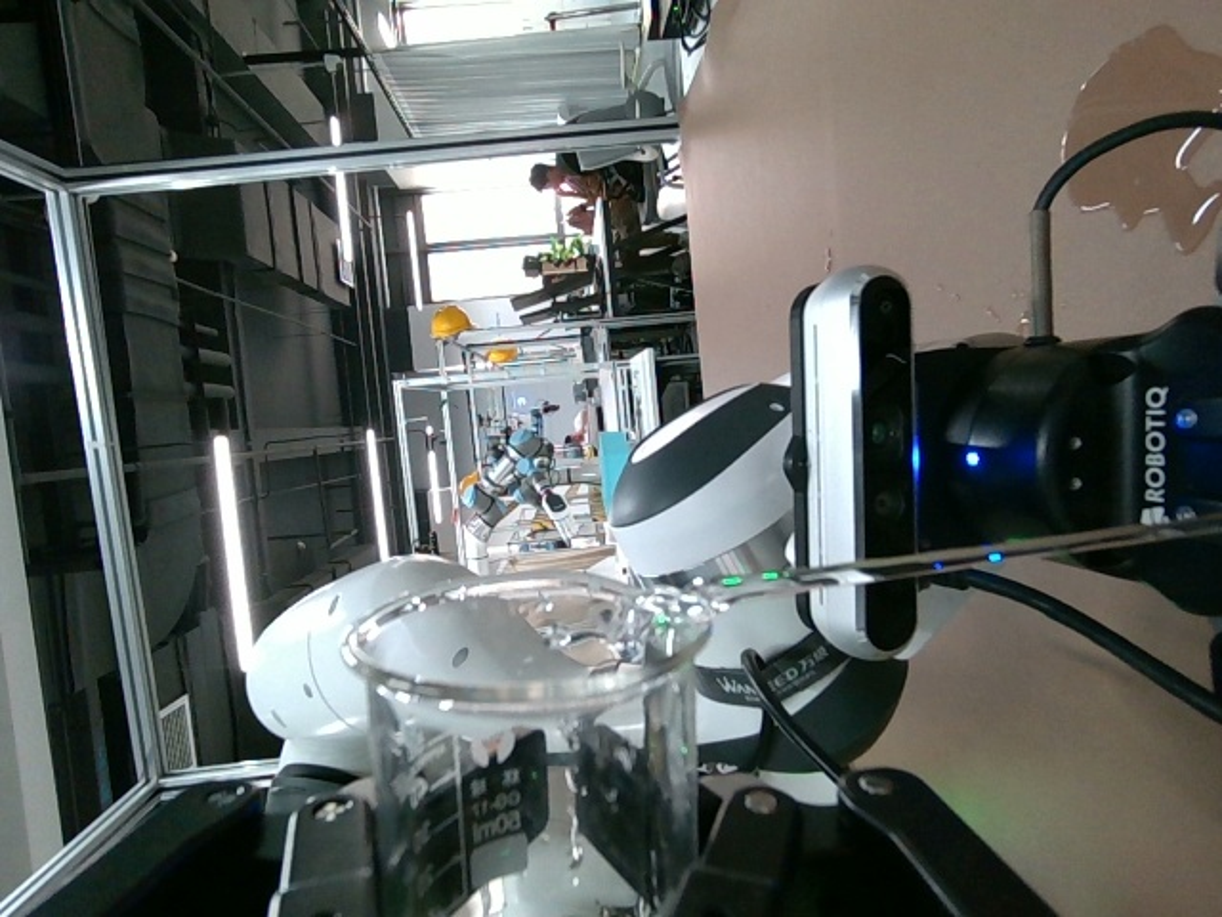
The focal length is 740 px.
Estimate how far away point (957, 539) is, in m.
0.191
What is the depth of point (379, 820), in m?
0.104
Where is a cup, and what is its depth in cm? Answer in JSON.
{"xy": [531, 698], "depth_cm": 9.8}
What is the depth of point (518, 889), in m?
0.099
